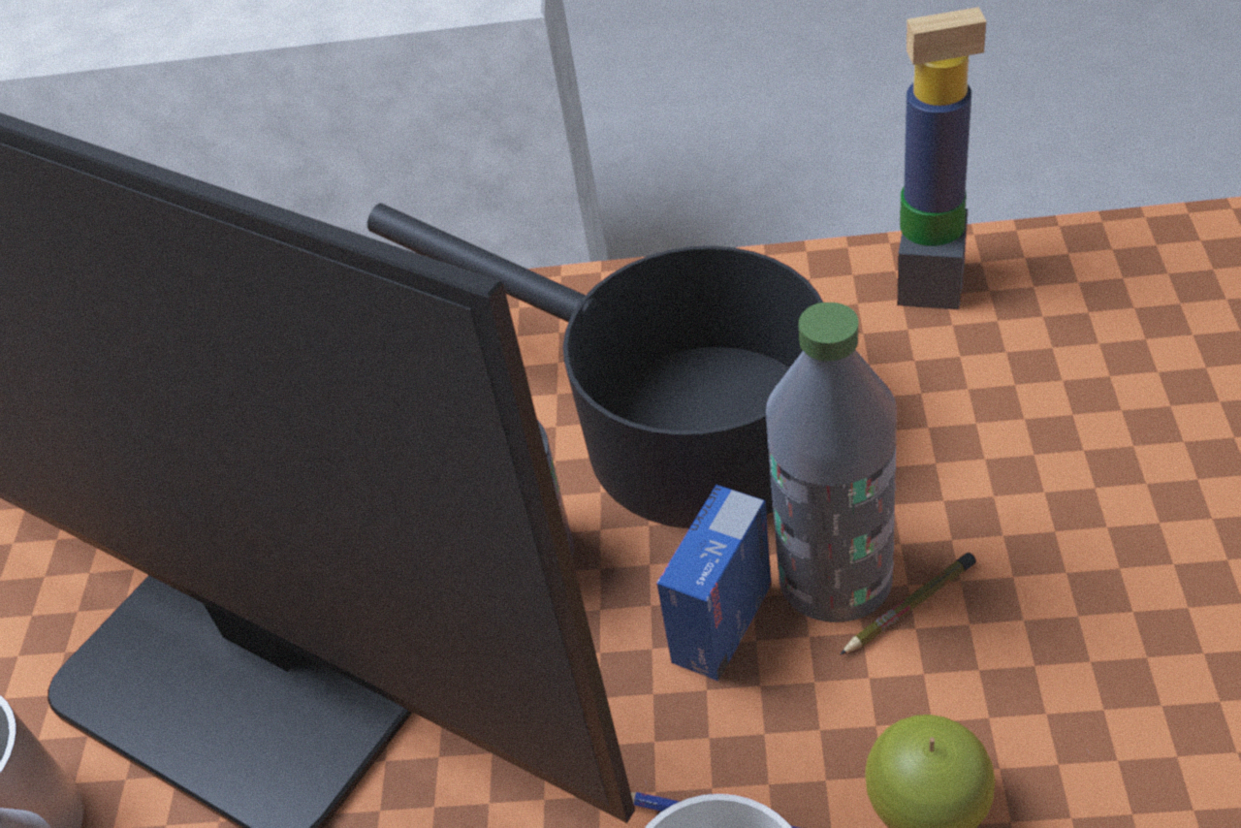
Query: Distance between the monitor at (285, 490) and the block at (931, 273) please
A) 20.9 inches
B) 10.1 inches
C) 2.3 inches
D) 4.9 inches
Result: A
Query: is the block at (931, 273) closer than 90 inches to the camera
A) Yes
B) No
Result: A
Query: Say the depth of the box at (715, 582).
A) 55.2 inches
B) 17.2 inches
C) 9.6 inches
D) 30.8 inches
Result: D
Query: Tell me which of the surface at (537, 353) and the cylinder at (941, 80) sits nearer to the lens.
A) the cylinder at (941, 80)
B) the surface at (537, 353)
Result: A
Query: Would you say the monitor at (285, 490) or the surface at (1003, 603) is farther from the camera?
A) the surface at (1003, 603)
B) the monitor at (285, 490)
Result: A
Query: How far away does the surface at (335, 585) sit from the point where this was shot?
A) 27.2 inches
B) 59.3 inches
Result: A
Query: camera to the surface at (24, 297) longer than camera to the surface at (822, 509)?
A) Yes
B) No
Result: B
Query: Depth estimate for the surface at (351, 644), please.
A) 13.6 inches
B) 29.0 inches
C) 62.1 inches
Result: B
